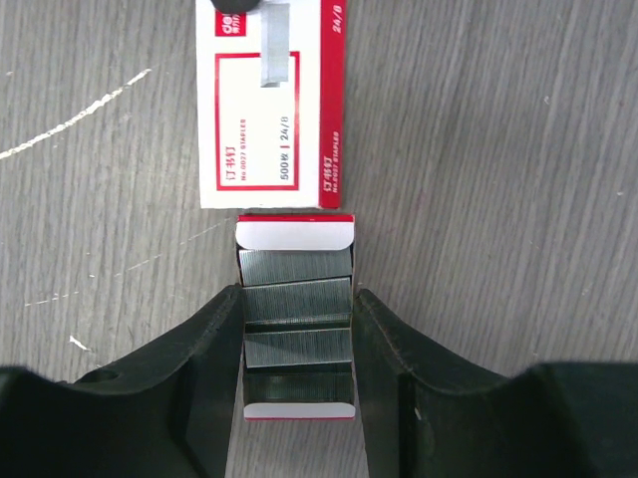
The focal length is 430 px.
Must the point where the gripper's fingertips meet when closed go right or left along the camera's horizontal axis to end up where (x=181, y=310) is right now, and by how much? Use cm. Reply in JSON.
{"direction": "left", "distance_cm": 4.1}

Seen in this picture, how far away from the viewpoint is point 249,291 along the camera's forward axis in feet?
0.459

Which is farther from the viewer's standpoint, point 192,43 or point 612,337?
point 612,337

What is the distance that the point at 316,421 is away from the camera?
6.27 inches

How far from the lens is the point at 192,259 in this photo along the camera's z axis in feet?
0.486

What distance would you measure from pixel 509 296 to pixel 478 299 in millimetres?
11

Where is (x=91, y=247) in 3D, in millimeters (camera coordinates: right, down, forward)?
(-79, 3, 146)

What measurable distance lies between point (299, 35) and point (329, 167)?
41 mm

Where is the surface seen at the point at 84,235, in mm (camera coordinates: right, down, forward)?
(-81, -1, 145)

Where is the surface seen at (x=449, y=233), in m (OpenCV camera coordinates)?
(0.045, -0.002, 0.151)

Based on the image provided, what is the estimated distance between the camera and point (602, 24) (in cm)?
14.4

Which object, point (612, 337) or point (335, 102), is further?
point (612, 337)

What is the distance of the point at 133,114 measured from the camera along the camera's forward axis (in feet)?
0.460

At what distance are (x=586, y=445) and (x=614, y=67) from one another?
158mm

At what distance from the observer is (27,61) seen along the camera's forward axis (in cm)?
13.6

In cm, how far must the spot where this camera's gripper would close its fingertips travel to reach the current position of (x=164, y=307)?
4.7

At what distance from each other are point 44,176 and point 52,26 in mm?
48

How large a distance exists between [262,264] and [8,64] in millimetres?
105

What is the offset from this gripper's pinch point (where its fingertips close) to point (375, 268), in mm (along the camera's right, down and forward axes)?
(28, -10, 3)

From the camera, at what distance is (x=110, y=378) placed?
69 millimetres

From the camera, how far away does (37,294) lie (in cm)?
14.7

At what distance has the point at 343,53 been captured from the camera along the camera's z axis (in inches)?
5.52

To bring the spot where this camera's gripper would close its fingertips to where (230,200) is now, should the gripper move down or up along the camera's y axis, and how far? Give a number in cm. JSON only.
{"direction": "up", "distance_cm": 3.2}

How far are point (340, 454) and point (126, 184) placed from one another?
12.5cm
